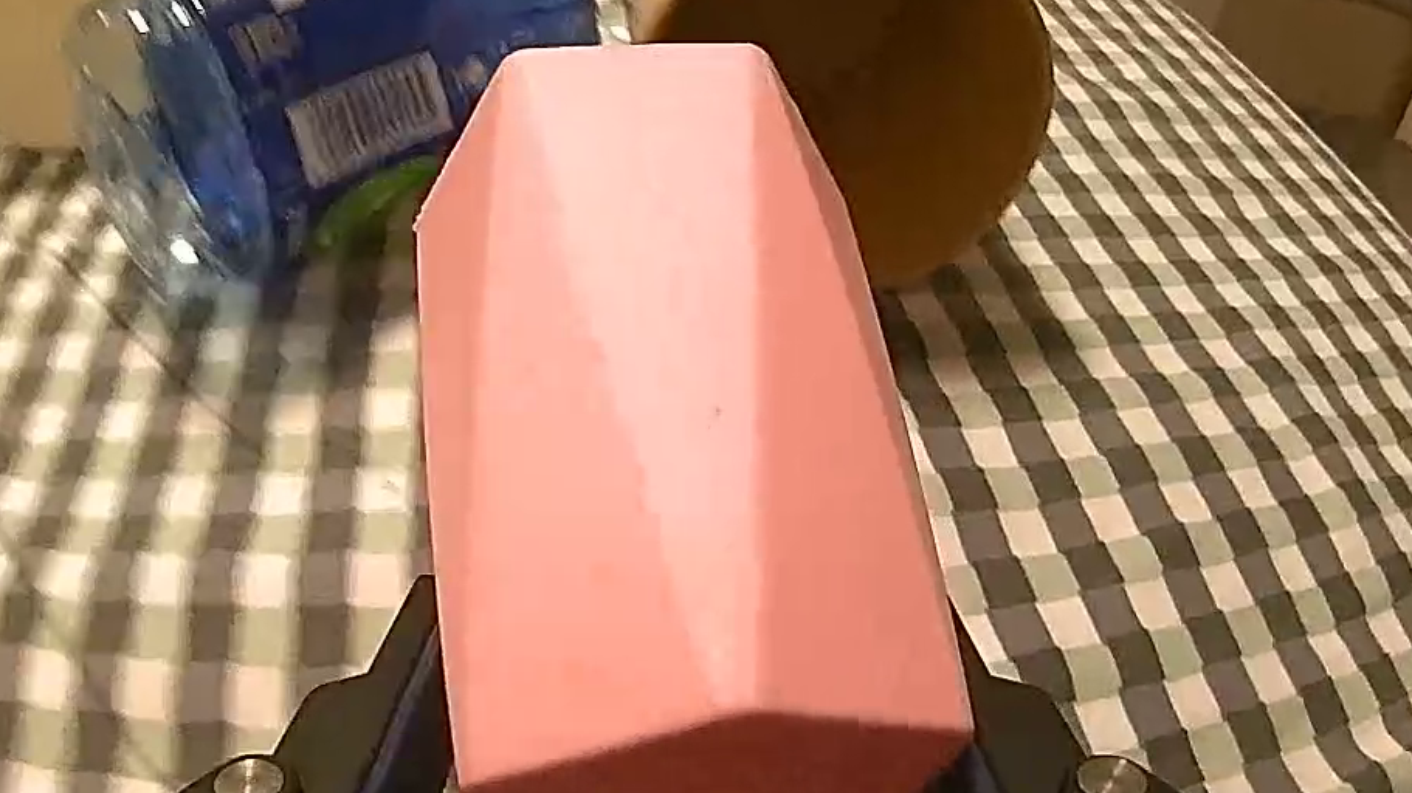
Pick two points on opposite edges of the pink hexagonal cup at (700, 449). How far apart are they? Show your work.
True size: about 4.9 cm
Edges: (428, 482), (902, 425)
Apparent size = sqrt((902 - 428)^2 + (482 - 425)^2) = 477 px
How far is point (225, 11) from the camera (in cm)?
15.5
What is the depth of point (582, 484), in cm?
8.6
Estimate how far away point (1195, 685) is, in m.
0.140
